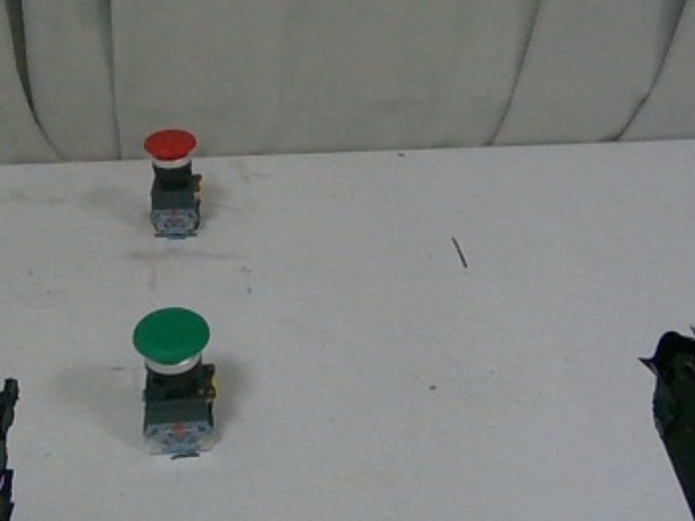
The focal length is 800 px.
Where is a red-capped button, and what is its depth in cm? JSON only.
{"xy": [166, 144], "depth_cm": 58.1}
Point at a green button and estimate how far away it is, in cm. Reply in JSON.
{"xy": [170, 334], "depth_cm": 39.9}
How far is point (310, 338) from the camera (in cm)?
50.6
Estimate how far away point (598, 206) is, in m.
0.63
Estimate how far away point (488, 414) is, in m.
0.45
